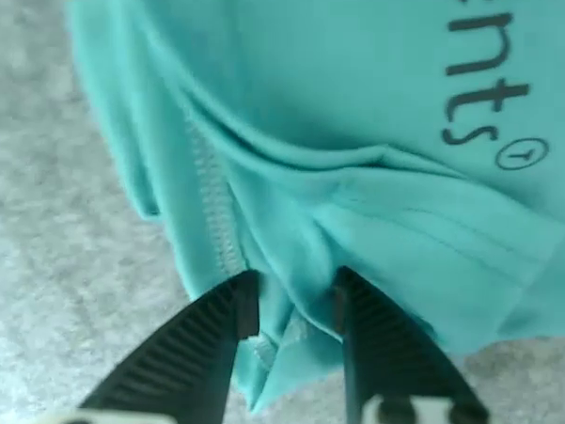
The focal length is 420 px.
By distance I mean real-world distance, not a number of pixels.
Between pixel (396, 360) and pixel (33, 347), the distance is 14 centimetres.
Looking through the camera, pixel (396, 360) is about 9 centimetres away.
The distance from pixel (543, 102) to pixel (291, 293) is 8 centimetres.
